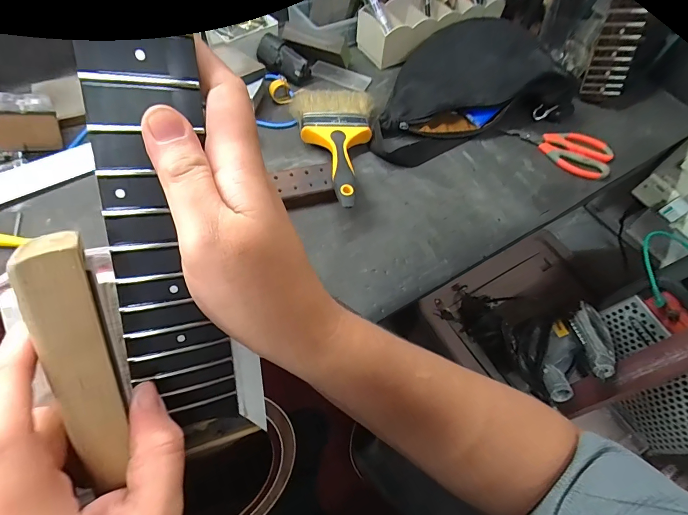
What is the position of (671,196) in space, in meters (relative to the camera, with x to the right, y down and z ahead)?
(0.587, -0.109, 0.680)

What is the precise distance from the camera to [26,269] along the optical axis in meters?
0.140

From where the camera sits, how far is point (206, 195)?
0.168 m

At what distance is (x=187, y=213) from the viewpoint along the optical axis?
0.551 ft

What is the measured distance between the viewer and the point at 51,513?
5.40 inches

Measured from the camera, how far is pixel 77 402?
0.163 meters

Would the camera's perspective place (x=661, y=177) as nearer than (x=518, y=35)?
No

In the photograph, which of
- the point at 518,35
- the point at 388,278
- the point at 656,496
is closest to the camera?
the point at 656,496

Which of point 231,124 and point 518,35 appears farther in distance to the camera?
point 518,35

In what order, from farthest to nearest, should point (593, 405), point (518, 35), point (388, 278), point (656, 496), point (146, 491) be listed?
point (593, 405), point (518, 35), point (388, 278), point (656, 496), point (146, 491)

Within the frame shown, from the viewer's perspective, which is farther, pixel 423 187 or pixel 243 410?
pixel 423 187

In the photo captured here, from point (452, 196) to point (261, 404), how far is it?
0.391 m

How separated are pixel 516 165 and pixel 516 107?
97 mm

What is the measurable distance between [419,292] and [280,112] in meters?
0.359

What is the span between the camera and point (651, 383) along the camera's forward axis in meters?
0.658

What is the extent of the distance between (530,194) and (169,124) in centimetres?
50.1

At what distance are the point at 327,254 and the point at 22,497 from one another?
34.7 cm

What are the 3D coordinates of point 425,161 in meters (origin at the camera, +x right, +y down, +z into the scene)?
(0.119, -0.141, 0.547)

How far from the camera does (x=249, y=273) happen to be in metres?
0.173

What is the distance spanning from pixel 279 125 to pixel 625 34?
593 millimetres

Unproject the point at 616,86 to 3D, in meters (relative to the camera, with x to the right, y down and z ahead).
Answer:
(0.463, -0.291, 0.647)

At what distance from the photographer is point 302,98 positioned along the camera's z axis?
56.5 centimetres

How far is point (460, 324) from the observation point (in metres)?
0.829
